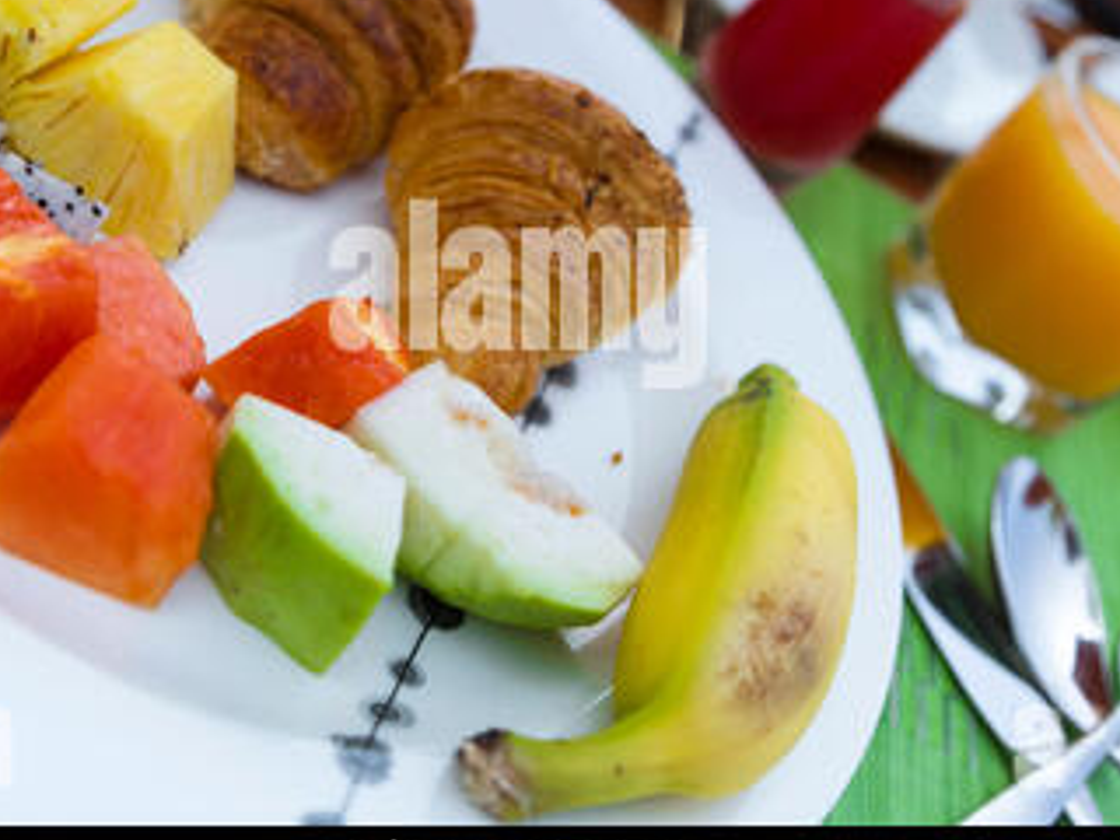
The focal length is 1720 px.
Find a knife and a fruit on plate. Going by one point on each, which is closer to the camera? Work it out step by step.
Knife: pixel (978, 642), depth ≈ 44.4 cm
Fruit on plate: pixel (712, 621), depth ≈ 34.8 cm
Compare the depths: 34.8 < 44.4
Closer to the camera: fruit on plate
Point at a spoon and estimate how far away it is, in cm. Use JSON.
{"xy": [1062, 614], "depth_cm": 46.1}
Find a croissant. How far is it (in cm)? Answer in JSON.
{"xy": [327, 12], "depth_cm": 42.8}
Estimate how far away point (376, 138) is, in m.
0.446
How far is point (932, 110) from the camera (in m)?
0.604
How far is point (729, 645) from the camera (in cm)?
34.5
